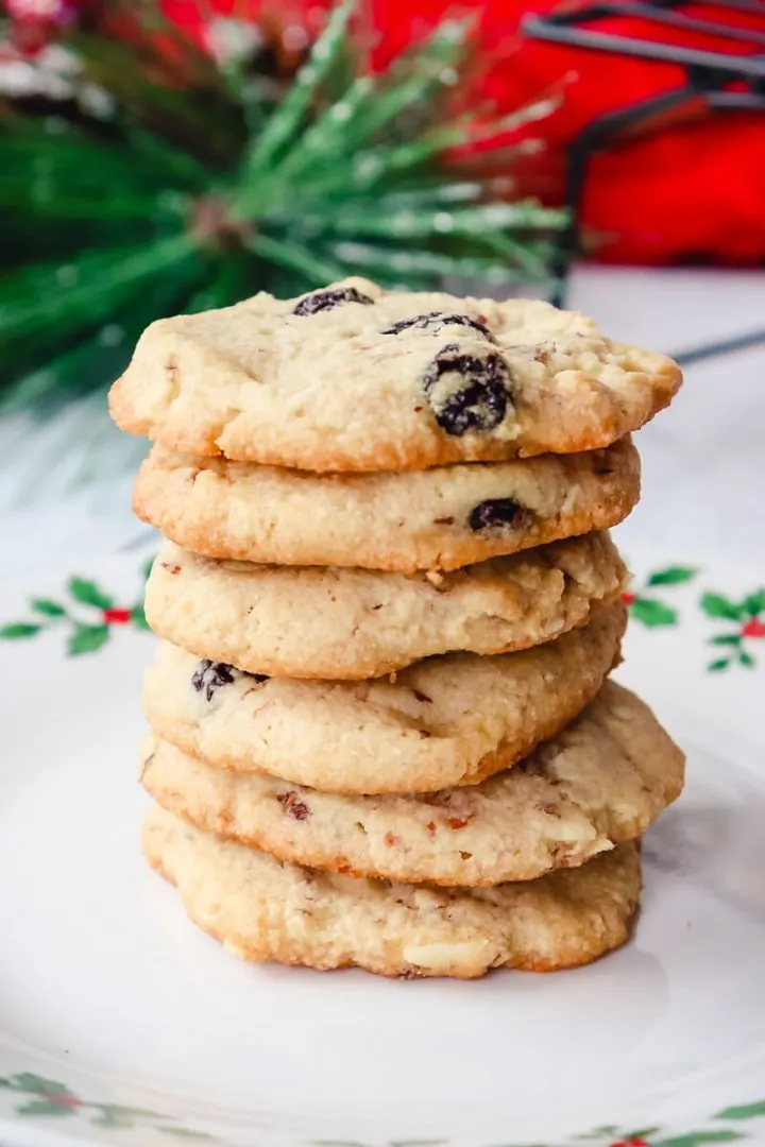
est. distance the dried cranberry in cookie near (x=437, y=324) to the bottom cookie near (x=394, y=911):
0.071 m
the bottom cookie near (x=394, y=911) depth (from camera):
0.265 m
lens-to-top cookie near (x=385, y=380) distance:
0.249 m
